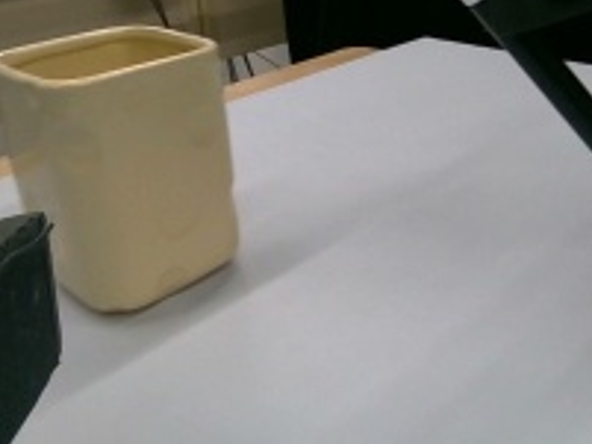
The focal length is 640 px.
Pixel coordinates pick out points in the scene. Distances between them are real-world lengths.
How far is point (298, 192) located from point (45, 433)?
0.666 feet

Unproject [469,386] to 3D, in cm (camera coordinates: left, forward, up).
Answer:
(-6.4, 23.7, -6.0)

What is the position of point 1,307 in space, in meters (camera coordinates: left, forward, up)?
(0.035, 0.076, -0.010)

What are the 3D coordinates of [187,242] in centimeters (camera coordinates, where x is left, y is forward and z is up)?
(4.9, 28.6, -0.9)

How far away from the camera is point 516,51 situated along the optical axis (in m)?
0.207

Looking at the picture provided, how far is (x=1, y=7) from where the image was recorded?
4.428 feet

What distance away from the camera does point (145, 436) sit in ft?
0.740

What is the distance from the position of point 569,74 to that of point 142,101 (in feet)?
0.506

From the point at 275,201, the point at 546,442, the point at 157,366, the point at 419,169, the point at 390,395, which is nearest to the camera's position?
the point at 546,442

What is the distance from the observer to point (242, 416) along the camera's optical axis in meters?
0.231

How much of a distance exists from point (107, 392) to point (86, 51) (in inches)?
6.33

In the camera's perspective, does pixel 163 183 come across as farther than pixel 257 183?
No

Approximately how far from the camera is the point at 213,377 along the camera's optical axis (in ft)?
0.820

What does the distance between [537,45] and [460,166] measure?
20.1cm

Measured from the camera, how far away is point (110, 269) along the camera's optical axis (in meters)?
0.269

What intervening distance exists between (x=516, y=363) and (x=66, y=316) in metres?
0.194

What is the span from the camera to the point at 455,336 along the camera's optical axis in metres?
0.262

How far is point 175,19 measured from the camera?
1.616m

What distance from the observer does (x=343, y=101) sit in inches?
20.76

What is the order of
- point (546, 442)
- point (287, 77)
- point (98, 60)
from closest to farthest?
point (546, 442), point (98, 60), point (287, 77)

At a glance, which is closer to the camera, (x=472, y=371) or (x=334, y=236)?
(x=472, y=371)

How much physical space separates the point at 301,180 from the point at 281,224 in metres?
0.057

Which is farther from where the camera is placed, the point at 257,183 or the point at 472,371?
the point at 257,183
